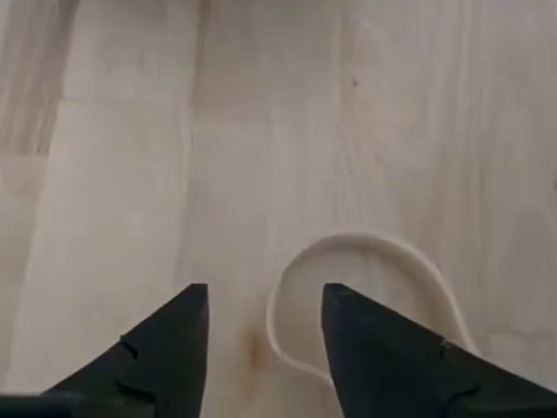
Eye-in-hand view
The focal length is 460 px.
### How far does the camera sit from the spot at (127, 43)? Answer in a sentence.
That's 155 millimeters.

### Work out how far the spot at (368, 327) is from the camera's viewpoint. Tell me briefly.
82 millimeters.

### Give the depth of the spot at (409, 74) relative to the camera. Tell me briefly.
Depth: 161 millimeters.

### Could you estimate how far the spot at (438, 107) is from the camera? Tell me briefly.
158 millimeters, roughly.

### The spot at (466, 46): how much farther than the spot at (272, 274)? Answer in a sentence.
That's about 29 millimeters.

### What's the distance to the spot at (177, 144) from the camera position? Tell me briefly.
145 millimeters, roughly.

